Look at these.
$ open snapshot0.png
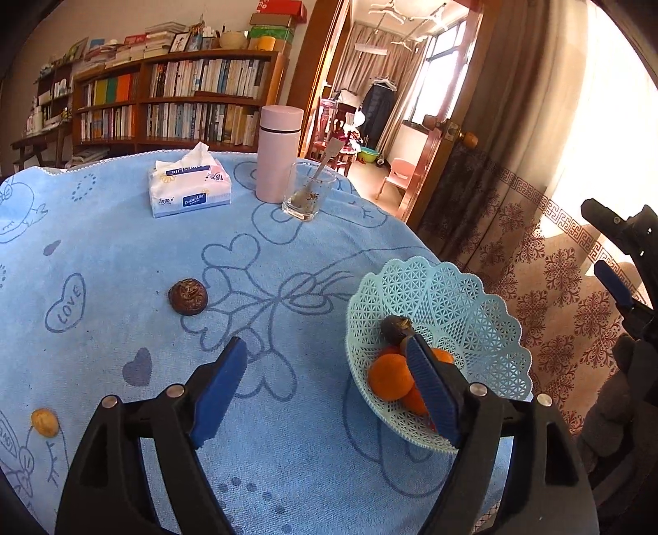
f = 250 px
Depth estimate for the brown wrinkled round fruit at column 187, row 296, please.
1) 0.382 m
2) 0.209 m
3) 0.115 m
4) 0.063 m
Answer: 2
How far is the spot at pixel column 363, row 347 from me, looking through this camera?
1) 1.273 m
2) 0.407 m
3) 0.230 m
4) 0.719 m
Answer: 3
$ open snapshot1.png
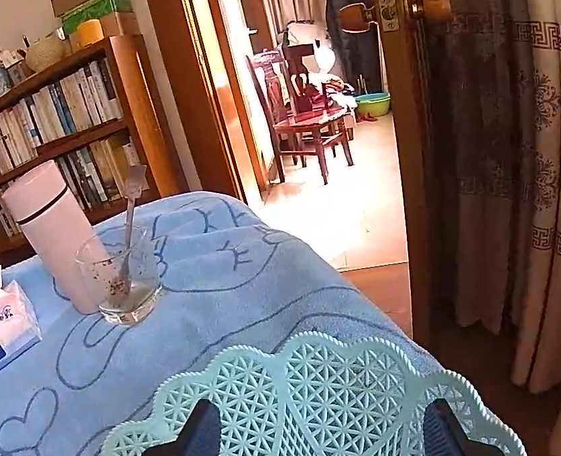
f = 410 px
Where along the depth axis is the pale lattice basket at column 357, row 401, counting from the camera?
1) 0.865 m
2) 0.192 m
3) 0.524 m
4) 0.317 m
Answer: 2
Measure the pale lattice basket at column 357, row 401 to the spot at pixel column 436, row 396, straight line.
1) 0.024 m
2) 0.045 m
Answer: 2
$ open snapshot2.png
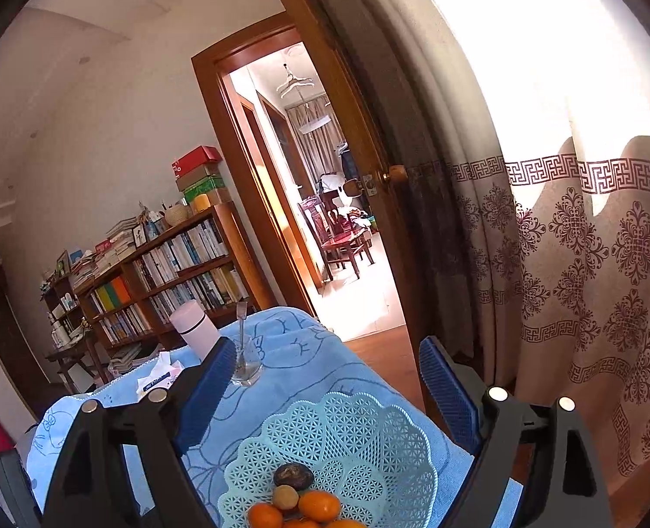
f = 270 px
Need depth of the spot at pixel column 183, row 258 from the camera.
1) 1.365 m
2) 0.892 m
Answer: 1
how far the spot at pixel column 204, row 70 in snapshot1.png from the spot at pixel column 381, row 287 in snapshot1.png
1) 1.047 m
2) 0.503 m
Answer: 1
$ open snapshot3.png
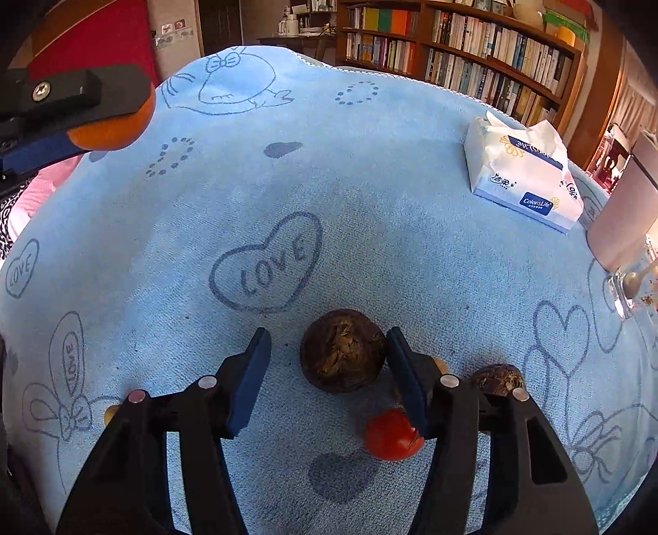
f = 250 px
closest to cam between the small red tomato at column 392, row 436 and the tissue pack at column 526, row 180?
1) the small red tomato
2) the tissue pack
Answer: 1
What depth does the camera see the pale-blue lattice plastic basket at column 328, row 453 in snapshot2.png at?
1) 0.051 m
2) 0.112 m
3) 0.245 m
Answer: 3
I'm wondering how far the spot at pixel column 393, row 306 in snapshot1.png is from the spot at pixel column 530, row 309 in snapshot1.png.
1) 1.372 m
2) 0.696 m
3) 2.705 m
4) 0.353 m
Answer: 2
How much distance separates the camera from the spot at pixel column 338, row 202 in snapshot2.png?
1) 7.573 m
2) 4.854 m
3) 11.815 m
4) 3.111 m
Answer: 4
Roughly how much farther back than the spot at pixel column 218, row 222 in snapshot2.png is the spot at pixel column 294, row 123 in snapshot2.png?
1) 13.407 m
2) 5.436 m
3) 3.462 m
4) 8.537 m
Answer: 3
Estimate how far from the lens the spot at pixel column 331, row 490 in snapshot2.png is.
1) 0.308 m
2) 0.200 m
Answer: 2
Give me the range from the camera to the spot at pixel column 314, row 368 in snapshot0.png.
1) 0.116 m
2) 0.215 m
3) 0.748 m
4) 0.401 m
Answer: 2
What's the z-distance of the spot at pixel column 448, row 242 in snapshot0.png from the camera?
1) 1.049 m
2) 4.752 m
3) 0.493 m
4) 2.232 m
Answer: 1
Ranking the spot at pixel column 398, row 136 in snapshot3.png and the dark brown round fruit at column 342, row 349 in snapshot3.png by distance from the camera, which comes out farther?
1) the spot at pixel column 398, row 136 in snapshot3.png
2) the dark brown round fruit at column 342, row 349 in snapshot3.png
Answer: 1
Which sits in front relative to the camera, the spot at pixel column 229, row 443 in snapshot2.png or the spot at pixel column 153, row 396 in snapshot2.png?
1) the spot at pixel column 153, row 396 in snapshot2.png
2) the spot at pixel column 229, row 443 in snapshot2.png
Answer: 1
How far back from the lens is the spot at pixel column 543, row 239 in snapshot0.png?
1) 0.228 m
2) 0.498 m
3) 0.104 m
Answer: 2
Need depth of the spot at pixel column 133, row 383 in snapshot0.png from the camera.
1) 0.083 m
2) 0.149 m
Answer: 2
